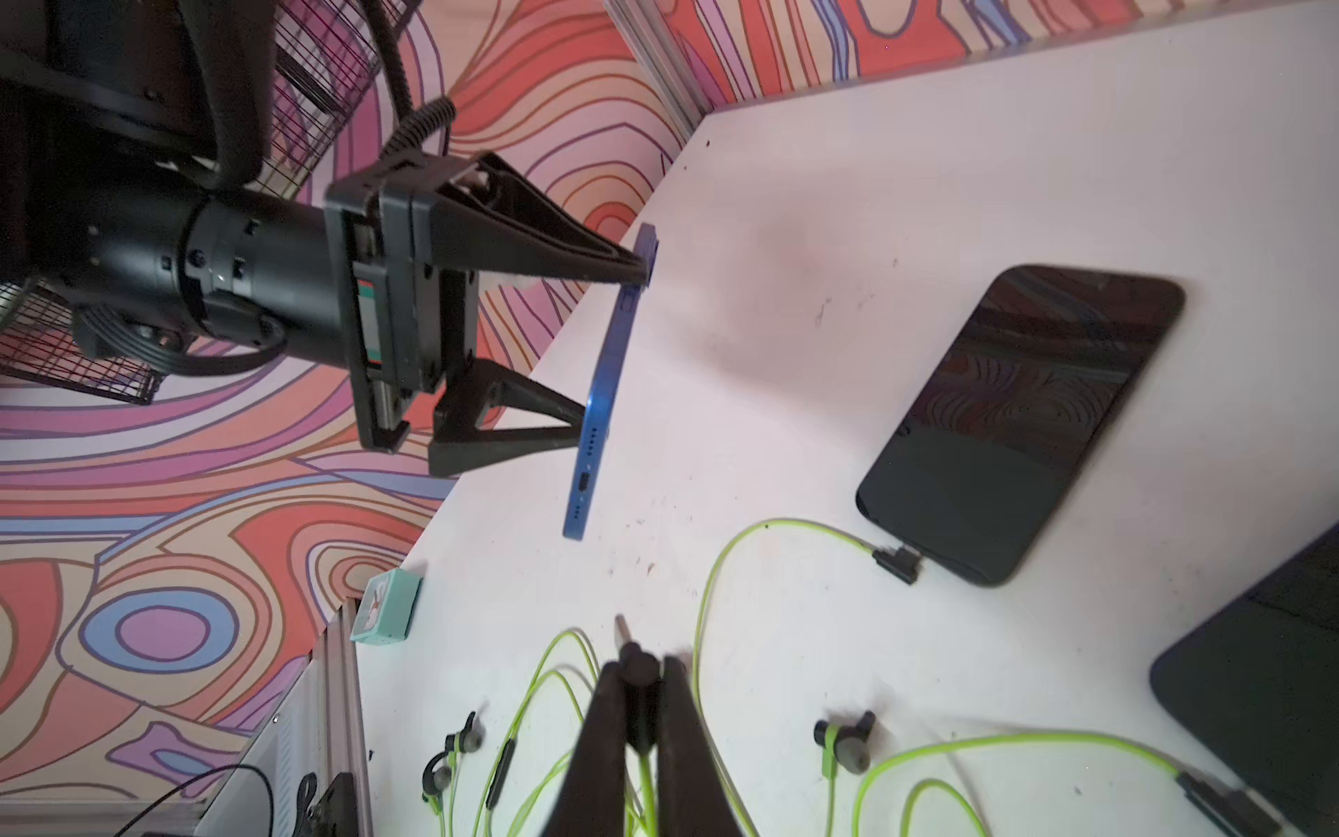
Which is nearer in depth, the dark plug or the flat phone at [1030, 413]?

Looks like the dark plug.

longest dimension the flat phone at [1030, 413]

That's around 153 millimeters.

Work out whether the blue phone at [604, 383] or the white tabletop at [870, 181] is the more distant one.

The farther one is the white tabletop.

